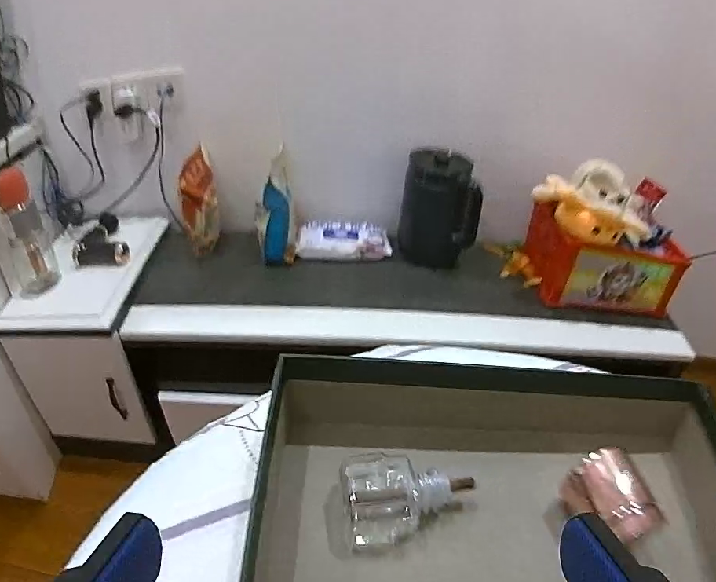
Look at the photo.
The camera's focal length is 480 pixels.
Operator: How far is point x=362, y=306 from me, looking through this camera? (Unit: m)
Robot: Somewhere near 0.909m.
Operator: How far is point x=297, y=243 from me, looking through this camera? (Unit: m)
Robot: Point x=297, y=243 sits about 1.029m away.
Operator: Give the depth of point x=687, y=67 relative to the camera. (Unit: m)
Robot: Close to 0.863m.
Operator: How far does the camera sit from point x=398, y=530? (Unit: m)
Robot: Looks like 0.235m.
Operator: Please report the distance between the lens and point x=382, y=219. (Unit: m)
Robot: It's roughly 1.117m from the lens.
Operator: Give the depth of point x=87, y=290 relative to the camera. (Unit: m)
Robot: It's about 0.857m away.
